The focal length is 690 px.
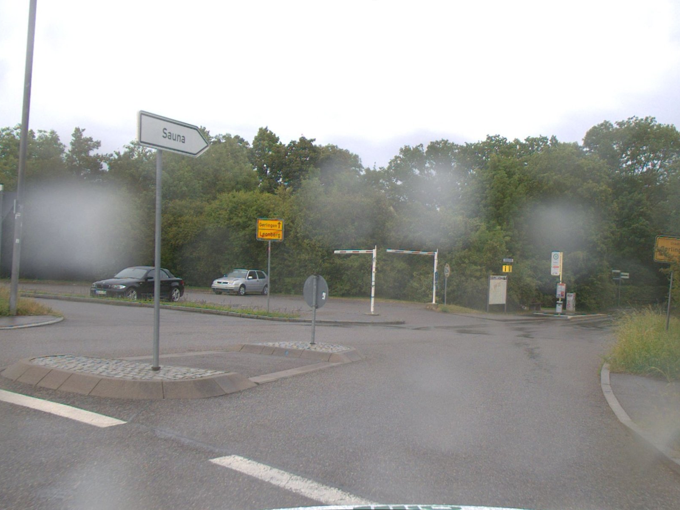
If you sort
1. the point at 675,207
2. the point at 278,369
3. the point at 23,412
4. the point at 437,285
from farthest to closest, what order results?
1. the point at 675,207
2. the point at 437,285
3. the point at 278,369
4. the point at 23,412

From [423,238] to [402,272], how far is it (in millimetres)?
2322

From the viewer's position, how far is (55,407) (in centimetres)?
629

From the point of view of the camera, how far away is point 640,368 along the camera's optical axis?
1154 cm

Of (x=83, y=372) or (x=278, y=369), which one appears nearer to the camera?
(x=83, y=372)

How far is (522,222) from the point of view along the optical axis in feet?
198

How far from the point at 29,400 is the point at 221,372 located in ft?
6.43

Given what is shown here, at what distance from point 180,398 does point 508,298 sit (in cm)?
3511

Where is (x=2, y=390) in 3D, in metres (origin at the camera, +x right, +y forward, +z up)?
(-3.28, 6.85, -1.26)

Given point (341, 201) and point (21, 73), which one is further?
point (341, 201)

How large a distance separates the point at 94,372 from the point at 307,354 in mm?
4397

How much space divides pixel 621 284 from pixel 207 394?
70620mm

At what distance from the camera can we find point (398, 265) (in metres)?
40.5

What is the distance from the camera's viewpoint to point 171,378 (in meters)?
7.25

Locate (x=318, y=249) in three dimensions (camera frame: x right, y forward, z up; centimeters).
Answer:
(-126, 4179, 33)

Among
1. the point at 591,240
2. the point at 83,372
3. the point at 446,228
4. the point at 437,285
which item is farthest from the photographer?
the point at 591,240

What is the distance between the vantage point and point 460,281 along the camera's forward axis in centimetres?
3883

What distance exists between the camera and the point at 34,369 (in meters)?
7.54

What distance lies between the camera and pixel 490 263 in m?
40.8

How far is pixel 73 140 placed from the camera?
211 feet

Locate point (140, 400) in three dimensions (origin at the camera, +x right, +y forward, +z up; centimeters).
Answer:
(-189, 664, -132)

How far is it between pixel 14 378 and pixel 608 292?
60001mm
